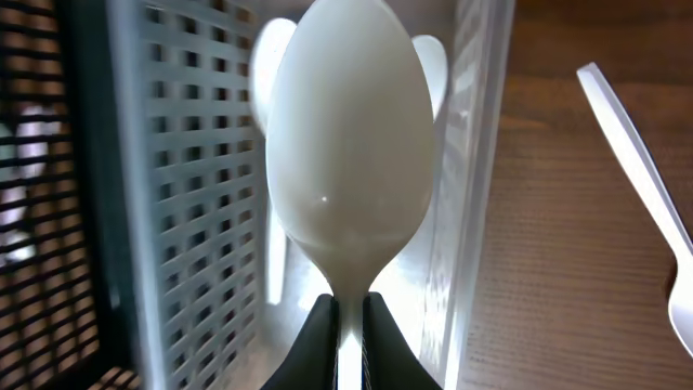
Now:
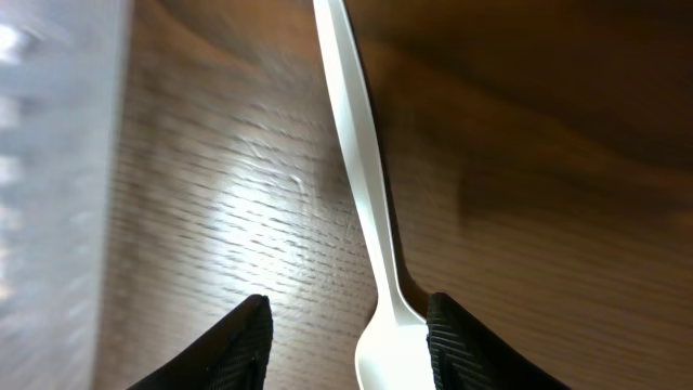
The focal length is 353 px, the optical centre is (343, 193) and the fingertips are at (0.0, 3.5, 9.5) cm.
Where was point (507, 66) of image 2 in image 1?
out of view
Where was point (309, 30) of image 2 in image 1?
[577, 96]
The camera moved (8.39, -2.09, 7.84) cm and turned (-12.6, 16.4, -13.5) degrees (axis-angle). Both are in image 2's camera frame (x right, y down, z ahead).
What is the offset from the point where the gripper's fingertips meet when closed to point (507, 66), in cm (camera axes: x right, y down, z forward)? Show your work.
In image 1: out of view, so can't triangulate
Depth ≈ 10.1 cm
Right of the camera = (x - centre x) × depth / focal length = (507 - 343) × 10.1 / 353 = 4.7 cm
Down from the camera = (y - centre y) × depth / focal length = (66 - 193) × 10.1 / 353 = -3.6 cm
Offset = (right, down, depth) - fingertips = (4.7, -3.6, 10.1) - (0.0, 3.5, 9.5) = (4.7, -7.1, 0.6) cm
Between the fingers? no
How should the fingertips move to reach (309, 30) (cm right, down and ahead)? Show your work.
In image 1: (577, 96)
Lens distortion: small
With the camera's turn undone = (577, 96) rotated by (12.6, -16.4, 13.5) degrees = (485, 71)
Parallax in x = 485 - 309 = 176 px
Pixels from centre = 485 - 343 = 142 px
Depth = (focal length × move right - pixels from centre × move ahead) / parallax = (353 × 8.39 - 142 × 7.84) / 176 = (2961.67 - 1113.28) / 176 = 1848.39 / 176 = 10.5 cm
Right of the camera = (x - centre x) × depth / focal length = (309 - 343) × 10.5 / 353 = -1.0 cm
Down from the camera = (y - centre y) × depth / focal length = (30 - 193) × 10.5 / 353 = -4.8 cm
Offset = (right, down, depth) - fingertips = (-1.0, -4.8, 10.5) - (0.0, 3.5, 9.5) = (-1.0, -8.3, 1.0) cm
Between the fingers? no
